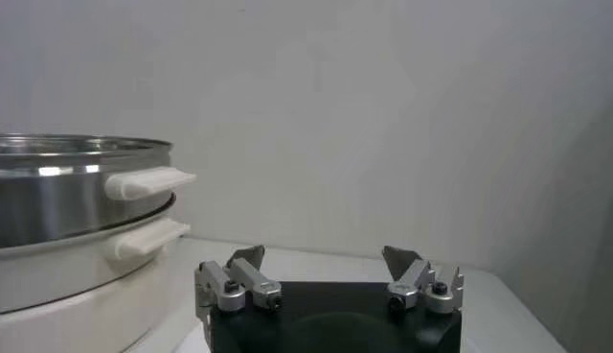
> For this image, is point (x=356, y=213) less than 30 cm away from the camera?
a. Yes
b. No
b
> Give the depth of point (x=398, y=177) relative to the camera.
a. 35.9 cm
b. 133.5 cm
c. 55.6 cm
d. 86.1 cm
c
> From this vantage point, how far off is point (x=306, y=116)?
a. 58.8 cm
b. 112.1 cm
a
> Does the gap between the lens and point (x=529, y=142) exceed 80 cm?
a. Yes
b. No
b
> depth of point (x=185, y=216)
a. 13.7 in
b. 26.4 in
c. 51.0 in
b
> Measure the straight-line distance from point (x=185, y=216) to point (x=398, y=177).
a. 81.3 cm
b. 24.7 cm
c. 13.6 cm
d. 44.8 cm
d
